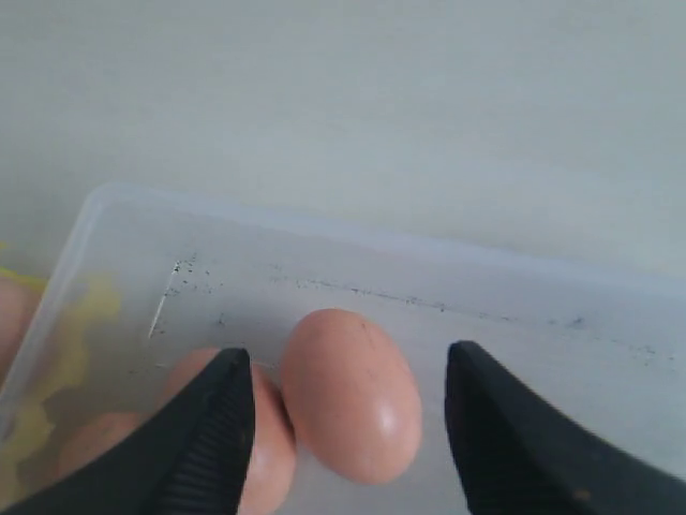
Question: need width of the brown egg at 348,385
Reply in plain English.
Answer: Approximately 1.6in.

